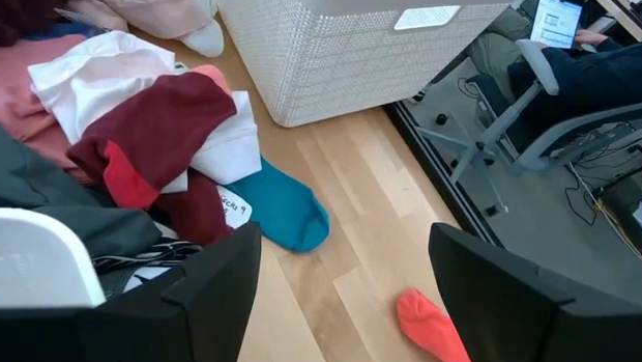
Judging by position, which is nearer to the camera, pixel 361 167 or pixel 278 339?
pixel 278 339

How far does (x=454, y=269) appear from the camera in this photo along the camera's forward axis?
0.300 feet

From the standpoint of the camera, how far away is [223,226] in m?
0.313

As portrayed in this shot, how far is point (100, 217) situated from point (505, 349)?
248 millimetres

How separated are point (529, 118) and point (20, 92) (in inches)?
58.77

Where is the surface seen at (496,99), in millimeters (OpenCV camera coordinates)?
(721, -337, 1392)

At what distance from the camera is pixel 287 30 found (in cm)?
31.9

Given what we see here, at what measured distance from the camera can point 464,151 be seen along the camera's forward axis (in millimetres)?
1756

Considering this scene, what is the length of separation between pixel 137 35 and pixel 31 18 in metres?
0.105

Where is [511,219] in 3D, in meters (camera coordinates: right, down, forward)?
(1.022, 0.206, 1.821)

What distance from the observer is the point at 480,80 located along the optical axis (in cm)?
148.2

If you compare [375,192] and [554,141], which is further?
[554,141]

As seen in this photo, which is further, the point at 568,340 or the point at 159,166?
the point at 159,166

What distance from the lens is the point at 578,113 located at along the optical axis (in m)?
1.205

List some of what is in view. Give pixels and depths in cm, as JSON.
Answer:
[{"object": "teal sock", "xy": [287, 212], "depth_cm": 38.9}, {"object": "red sock", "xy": [432, 322], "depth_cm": 36.1}]

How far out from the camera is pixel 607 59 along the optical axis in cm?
110.2

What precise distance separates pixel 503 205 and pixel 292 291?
1763mm

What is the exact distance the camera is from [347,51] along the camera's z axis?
0.345 metres
